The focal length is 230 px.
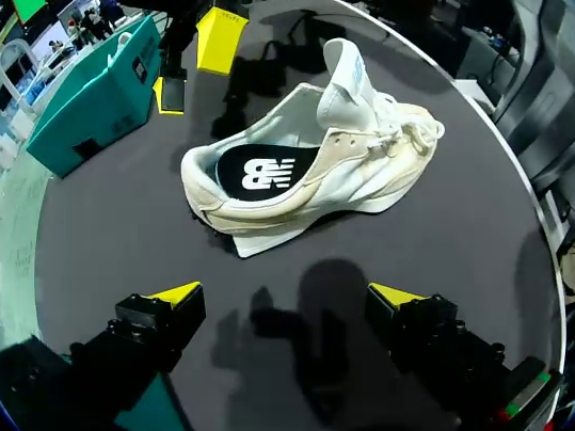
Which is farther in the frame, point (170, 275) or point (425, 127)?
point (170, 275)

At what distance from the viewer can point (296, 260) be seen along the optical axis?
23.1 centimetres

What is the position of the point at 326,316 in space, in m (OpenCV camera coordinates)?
(0.038, 0.101, 0.207)

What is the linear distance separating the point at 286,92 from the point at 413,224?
0.272 meters

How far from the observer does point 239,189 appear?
0.569 ft

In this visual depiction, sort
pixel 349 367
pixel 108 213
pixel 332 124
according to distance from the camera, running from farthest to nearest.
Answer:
pixel 108 213 → pixel 349 367 → pixel 332 124

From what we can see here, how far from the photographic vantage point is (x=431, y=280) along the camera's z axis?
205 mm

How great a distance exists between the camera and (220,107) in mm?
326

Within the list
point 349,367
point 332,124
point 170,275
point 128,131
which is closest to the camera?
point 332,124

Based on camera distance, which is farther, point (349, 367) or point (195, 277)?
point (195, 277)

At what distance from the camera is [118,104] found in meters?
0.273

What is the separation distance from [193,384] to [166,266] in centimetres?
14.7

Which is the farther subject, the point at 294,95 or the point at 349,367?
the point at 349,367

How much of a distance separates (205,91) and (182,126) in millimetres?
89

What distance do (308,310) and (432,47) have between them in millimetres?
2644

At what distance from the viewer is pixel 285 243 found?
23.8cm

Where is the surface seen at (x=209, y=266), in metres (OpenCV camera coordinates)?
(-0.086, 0.056, 0.236)

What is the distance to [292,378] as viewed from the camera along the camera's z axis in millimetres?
187

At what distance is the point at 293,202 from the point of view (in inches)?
6.55

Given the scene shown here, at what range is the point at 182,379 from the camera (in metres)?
0.191

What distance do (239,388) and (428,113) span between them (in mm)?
377

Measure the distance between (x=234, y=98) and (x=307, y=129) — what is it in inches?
8.04

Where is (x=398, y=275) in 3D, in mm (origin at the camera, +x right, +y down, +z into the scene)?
(117, 65, 213)
